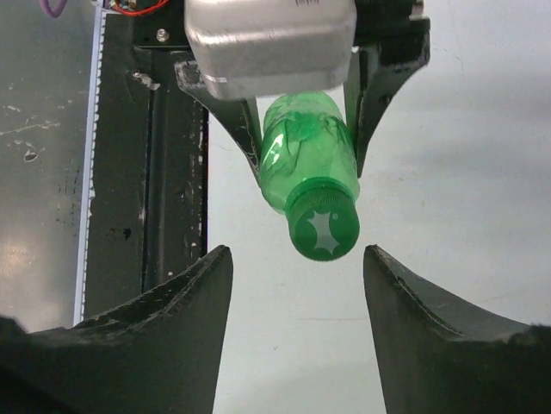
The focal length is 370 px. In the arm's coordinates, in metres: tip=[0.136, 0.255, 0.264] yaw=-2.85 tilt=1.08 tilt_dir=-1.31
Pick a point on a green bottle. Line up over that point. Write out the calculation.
Green bottle: pixel (309, 177)
Spot straight below the gripper: (295, 253)
Error right in the picture ≈ 0.007 m
Error up in the picture ≈ 0.038 m
Picture right, in the arm's axes = (cos(yaw), sin(yaw)) = (cos(-2.85), sin(-2.85)) = (-0.958, -0.287)
Picture up, in the arm's axes = (-sin(yaw), cos(yaw)) = (0.287, -0.958)
Move = error right × picture right + error up × picture up = 0.007 × (-0.958, -0.287) + 0.038 × (0.287, -0.958) = (0.004, -0.038) m
Goal = tip + move = (0.136, 0.255) + (0.004, -0.038) = (0.140, 0.217) m
Length of the move = √(0.004² + (-0.038)²) = 0.038 m
Lined up before moving (within 0.02 m)? 0.038 ≥ 0.02, so no
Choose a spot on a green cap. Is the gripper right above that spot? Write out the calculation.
Green cap: pixel (321, 216)
Spot straight below the gripper: (295, 253)
Error right in the picture ≈ 0.011 m
Error up in the picture ≈ 0.015 m
Picture right, in the arm's axes = (cos(yaw), sin(yaw)) = (cos(-2.85), sin(-2.85)) = (-0.958, -0.287)
Picture up, in the arm's axes = (-sin(yaw), cos(yaw)) = (0.287, -0.958)
Move = error right × picture right + error up × picture up = 0.011 × (-0.958, -0.287) + 0.015 × (0.287, -0.958) = (-0.006, -0.018) m
Goal = tip + move = (0.136, 0.255) + (-0.006, -0.018) = (0.130, 0.237) m
Length of the move = √((-0.006)² + (-0.018)²) = 0.019 m
Lined up (within 0.02 m)? 0.019 < 0.02, so yes
